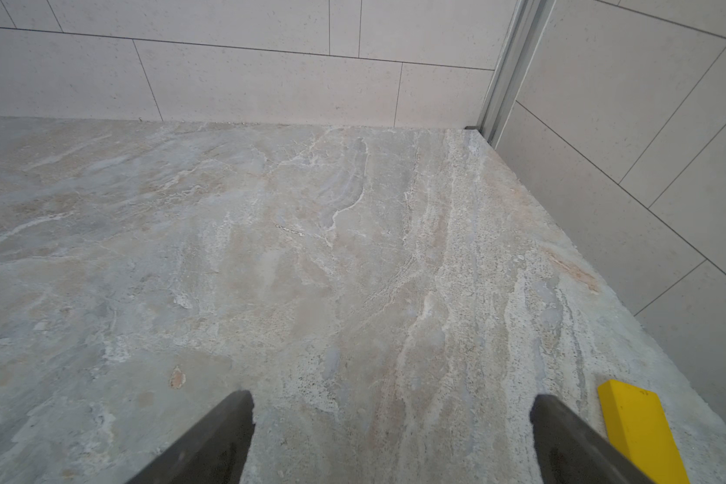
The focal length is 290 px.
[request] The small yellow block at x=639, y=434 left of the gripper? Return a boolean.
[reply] false
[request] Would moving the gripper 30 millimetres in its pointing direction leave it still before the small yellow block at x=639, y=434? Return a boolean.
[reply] true
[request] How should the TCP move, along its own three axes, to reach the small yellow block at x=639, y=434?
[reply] 144 millimetres to the right, 82 millimetres down, 43 millimetres forward
